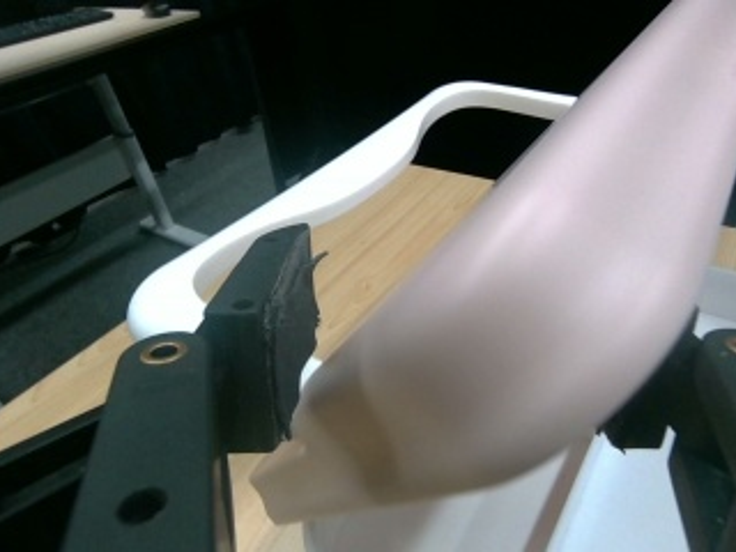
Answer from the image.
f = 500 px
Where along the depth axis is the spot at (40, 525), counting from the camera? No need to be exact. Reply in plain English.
The depth at the spot at (40, 525) is 0.07m.

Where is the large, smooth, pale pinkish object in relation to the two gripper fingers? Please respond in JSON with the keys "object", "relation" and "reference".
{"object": "pale pinkish object", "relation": "between", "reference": "two gripper fingers"}

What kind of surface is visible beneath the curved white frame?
The surface is a light tabletop with a wood-grain appearance.

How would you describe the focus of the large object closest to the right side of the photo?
Soft and blurry

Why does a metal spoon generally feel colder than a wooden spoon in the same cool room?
Metal conducts heat away from the hand more quickly than wood does.

